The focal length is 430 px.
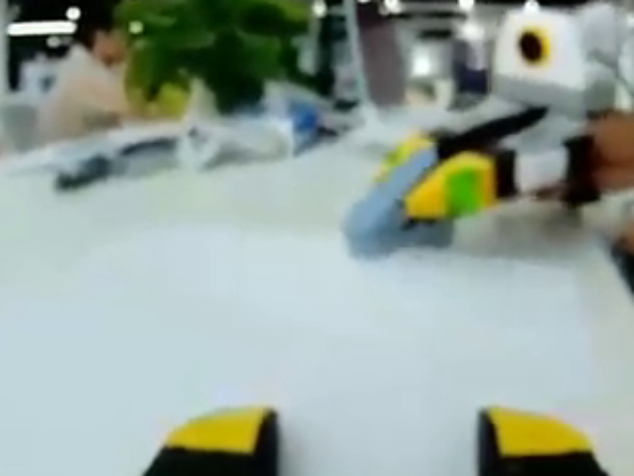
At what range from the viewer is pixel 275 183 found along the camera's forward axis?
433 millimetres

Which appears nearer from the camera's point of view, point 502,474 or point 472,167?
point 502,474

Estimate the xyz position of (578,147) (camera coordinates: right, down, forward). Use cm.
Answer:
(15.9, -5.5, 22.4)

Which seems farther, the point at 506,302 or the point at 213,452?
the point at 506,302

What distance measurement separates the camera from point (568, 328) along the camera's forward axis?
16.3cm

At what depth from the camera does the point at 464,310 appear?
0.188 metres

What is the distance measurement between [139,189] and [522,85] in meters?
0.389

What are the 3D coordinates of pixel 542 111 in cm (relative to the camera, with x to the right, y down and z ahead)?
(14.8, -8.4, 24.8)

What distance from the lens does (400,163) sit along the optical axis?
23.8cm

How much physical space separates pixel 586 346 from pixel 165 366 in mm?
174

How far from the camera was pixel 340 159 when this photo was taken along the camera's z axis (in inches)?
20.96

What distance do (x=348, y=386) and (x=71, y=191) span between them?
453 mm

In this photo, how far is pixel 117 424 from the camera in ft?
0.425

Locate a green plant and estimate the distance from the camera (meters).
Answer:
(213, 39), 0.497 meters

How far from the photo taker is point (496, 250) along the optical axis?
249 mm

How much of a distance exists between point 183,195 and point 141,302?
214 mm

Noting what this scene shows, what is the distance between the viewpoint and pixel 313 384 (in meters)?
0.150

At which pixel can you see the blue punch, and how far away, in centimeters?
[378,219], 22.0 centimeters

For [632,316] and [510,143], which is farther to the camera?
[510,143]
